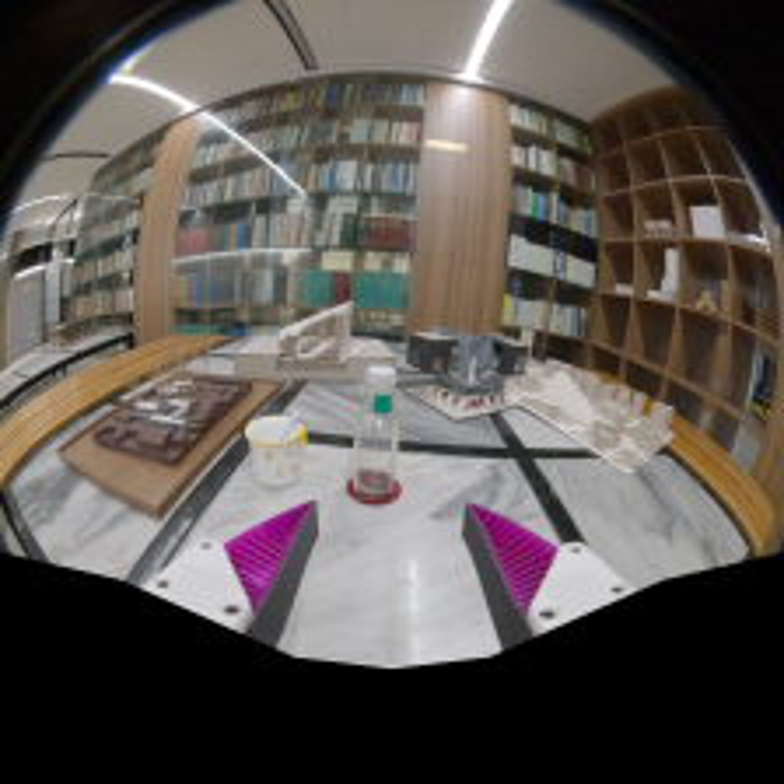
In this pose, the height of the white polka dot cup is nine centimetres.
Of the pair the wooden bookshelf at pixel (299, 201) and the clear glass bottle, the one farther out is the wooden bookshelf.
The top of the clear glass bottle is twenty-one centimetres above the table.
